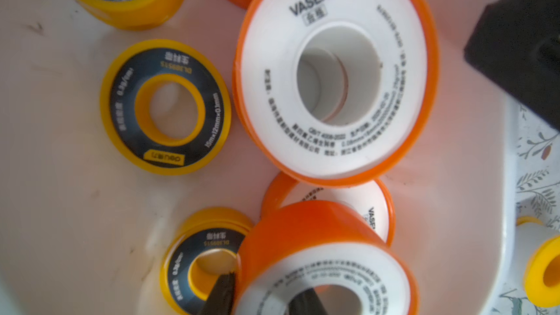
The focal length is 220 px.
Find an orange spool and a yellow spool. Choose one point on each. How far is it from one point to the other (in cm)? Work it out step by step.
Orange spool: at (336, 68), depth ≈ 9.4 cm
Yellow spool: at (214, 230), depth ≈ 11.8 cm
Offset in the image plane ≈ 9.2 cm
Depth offset = 11.8 - 9.4 = 2.4 cm
Distance = √(offset in the image plane² + depth offset²) = √(9.2² + 2.4²) = 9.5 cm
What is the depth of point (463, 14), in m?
0.07
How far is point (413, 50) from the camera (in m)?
0.07
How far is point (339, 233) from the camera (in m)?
0.07
